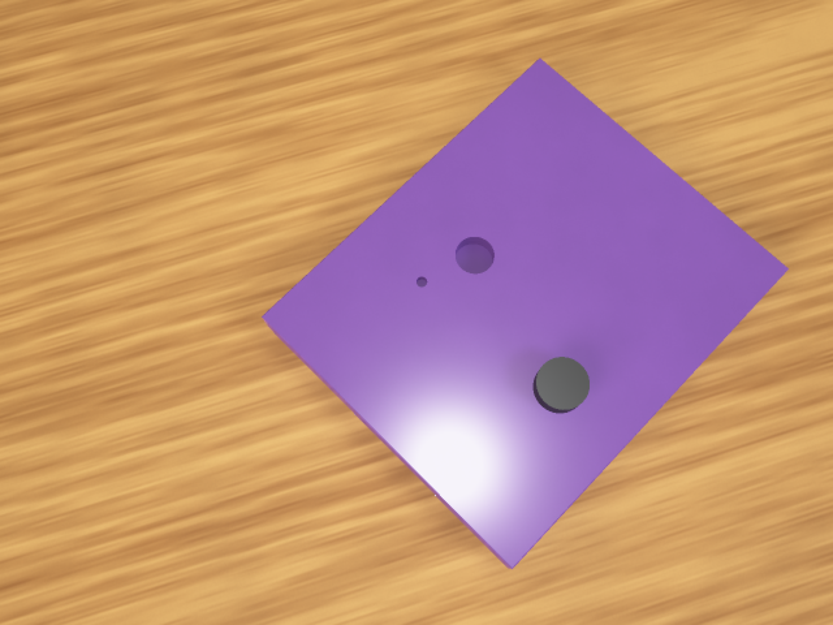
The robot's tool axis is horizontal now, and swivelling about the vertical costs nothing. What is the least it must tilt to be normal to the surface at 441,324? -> approx. 90°
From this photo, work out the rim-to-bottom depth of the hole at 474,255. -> approx. 0.9 cm
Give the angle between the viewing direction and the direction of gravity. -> approx. 15°
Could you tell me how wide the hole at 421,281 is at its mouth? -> approx. 0.5 cm
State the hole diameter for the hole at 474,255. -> approx. 1.7 cm
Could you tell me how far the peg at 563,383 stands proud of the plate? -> approx. 1.0 cm
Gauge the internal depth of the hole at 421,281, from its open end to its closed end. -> approx. 0.4 cm
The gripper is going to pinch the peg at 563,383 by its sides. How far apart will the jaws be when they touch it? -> approx. 2.2 cm
